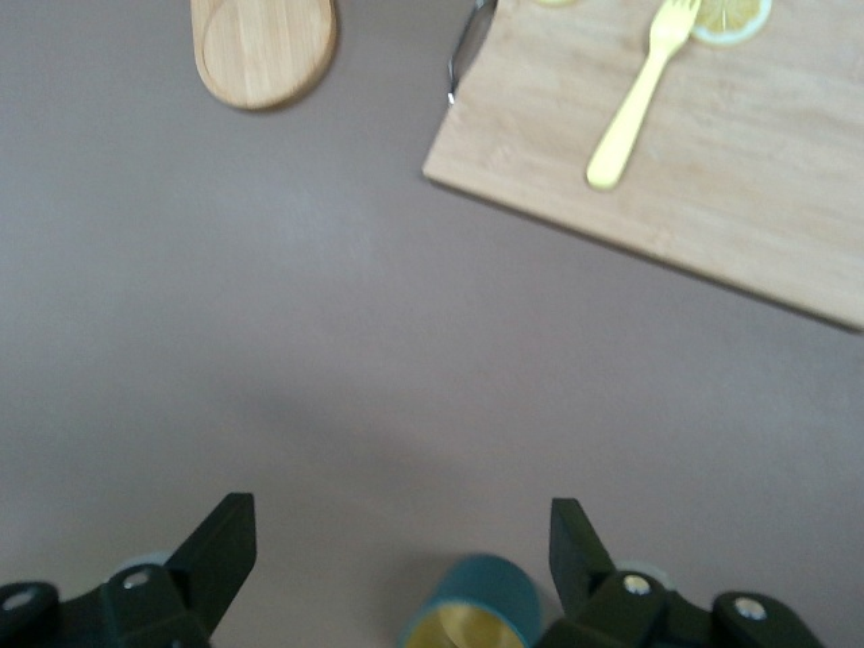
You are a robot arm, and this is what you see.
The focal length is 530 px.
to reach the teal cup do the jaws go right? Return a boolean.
True
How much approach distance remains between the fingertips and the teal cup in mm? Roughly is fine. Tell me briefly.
143 millimeters in the pointing direction.
